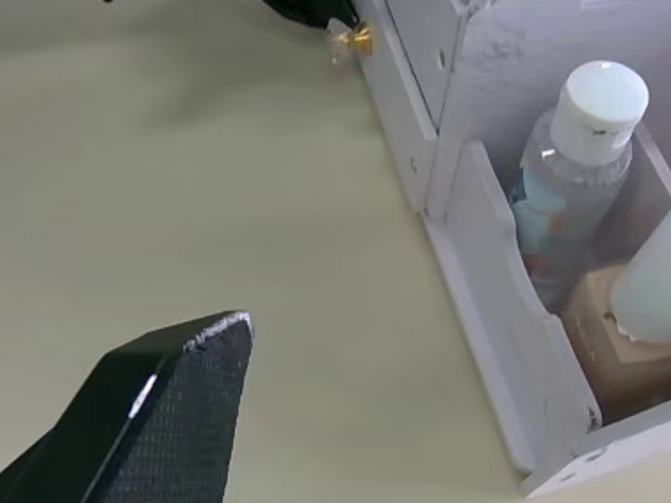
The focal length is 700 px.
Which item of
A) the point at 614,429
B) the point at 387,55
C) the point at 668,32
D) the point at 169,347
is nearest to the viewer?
the point at 169,347

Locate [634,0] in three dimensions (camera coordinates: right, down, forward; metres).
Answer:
(0.088, -0.075, 0.198)

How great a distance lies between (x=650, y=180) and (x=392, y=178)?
12.4 centimetres

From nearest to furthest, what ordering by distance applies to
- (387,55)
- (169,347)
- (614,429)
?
(169,347)
(614,429)
(387,55)

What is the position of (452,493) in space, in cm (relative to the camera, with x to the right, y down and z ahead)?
(4.1, 8.4, 23.6)

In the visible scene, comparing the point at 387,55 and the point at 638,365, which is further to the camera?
the point at 387,55

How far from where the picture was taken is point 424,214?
0.936 feet

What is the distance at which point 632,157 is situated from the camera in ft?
0.67

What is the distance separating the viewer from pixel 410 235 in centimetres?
28.9

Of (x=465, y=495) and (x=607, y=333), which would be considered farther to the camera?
(x=465, y=495)

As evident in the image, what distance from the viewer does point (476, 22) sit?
194 millimetres

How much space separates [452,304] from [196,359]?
0.669 feet

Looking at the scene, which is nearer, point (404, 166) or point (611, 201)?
point (611, 201)

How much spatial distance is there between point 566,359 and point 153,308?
0.15 metres

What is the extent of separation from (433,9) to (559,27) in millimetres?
40

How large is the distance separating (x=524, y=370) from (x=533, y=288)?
1.11 inches

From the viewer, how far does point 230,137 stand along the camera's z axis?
1.020 feet

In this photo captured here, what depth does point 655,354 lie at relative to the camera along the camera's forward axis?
18.2 cm

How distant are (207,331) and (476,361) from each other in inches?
7.36

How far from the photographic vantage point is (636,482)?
23.7 centimetres

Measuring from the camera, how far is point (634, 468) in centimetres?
24.0

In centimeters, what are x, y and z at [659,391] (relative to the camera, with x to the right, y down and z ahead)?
(9.8, 4.2, 19.8)

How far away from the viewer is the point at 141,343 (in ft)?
0.26
